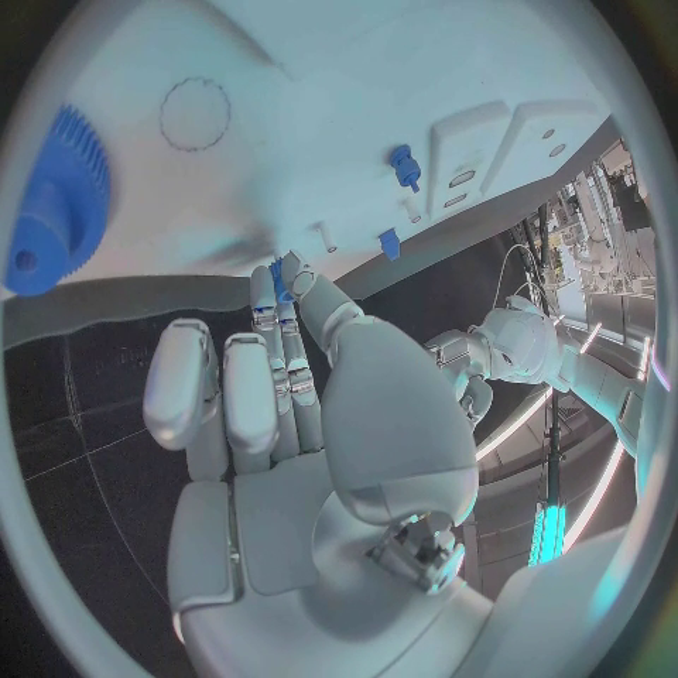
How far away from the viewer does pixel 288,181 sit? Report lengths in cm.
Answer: 8.3 cm
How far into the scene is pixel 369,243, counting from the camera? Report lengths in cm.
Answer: 20.9 cm
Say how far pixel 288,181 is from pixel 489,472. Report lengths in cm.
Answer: 372.4 cm
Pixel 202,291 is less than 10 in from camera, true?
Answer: yes
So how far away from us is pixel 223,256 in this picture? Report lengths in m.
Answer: 0.116 m
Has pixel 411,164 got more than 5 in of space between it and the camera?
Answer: no
